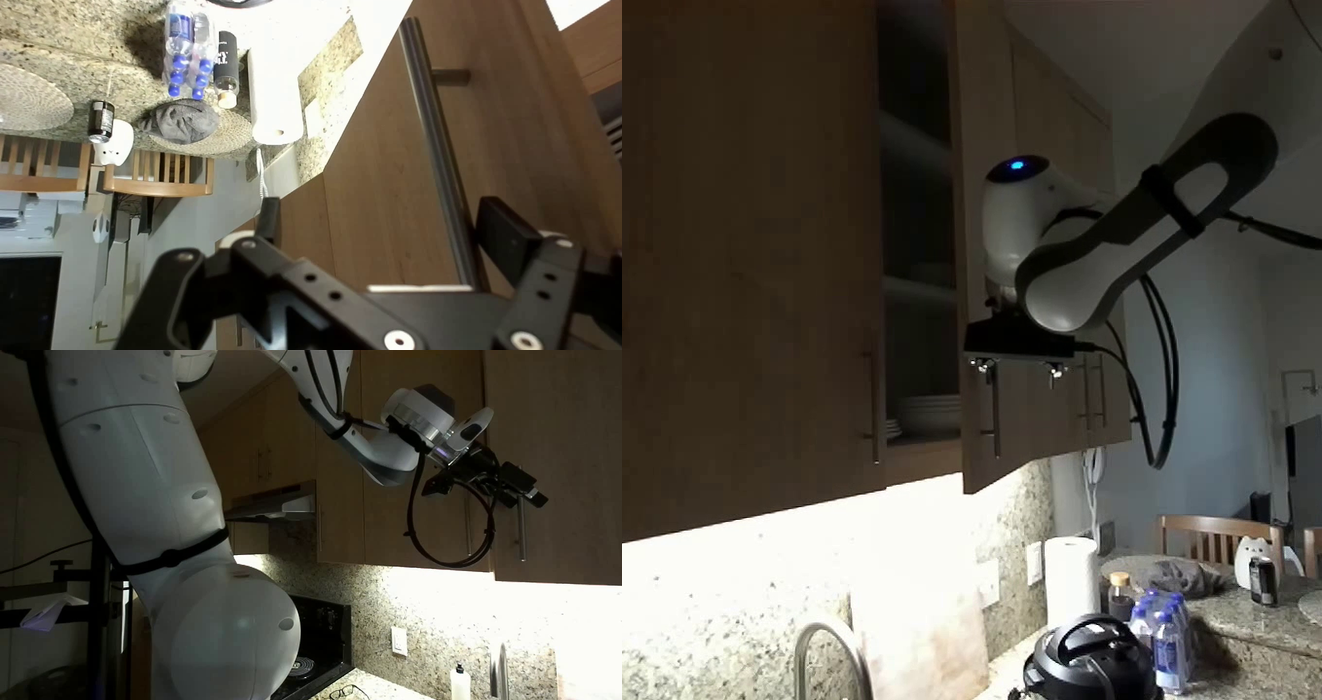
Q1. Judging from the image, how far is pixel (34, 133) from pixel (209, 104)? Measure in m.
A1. 0.632

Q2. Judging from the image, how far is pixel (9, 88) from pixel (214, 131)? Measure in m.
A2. 0.569

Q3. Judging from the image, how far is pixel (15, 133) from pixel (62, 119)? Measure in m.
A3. 0.212

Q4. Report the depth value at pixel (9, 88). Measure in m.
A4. 0.998

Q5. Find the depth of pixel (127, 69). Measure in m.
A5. 1.007

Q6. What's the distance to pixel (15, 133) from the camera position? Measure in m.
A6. 1.226

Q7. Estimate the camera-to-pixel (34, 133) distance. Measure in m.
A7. 1.240

